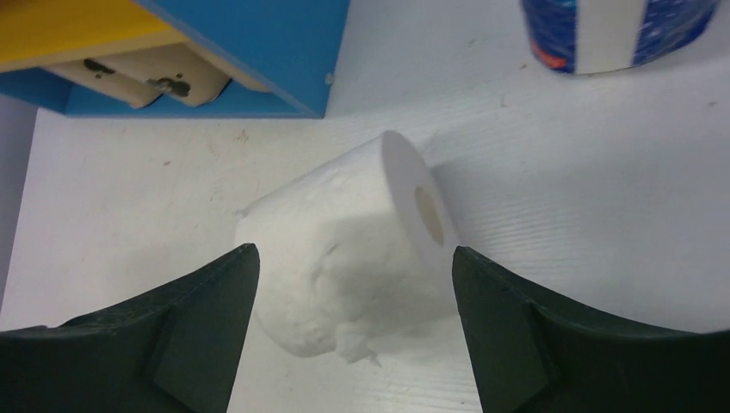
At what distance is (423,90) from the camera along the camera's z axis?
0.294 m

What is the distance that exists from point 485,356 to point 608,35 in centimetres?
18.4

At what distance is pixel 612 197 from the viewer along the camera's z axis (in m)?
0.219

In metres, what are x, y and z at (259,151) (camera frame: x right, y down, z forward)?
(-0.102, -0.054, 0.370)

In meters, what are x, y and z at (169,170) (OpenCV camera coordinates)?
(-0.227, -0.041, 0.437)

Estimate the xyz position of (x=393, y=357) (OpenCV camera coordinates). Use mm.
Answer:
(22, 107, 264)

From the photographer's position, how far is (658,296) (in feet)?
0.654

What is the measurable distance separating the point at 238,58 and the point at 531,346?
9.53 inches

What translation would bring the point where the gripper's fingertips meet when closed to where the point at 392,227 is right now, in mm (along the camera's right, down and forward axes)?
(17, -8, 21)

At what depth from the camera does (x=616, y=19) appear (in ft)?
0.598

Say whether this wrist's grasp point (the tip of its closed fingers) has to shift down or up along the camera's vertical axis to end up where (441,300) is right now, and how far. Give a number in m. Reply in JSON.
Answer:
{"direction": "down", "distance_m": 0.027}

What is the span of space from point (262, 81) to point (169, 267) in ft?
0.801

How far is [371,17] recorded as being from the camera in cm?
33.4

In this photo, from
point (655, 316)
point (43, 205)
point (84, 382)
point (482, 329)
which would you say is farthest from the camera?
point (43, 205)

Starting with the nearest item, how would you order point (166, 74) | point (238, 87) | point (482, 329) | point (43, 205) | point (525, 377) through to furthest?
point (525, 377)
point (482, 329)
point (166, 74)
point (238, 87)
point (43, 205)

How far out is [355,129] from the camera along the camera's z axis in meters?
0.319

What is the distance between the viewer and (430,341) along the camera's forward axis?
25.4 centimetres

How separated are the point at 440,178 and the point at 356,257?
12.2cm

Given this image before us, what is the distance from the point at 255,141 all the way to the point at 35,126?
55.2cm

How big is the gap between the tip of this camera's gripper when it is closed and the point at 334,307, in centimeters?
4.7

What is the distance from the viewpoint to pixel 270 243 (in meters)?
0.198

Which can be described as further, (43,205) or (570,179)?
(43,205)

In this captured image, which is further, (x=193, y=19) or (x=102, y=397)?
(x=193, y=19)

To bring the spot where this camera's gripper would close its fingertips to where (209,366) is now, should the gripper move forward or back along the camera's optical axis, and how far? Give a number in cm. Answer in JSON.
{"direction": "back", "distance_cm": 4.9}

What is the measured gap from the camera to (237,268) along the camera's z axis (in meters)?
0.121

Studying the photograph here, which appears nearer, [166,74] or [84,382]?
[84,382]

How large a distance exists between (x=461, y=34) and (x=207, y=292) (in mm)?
271
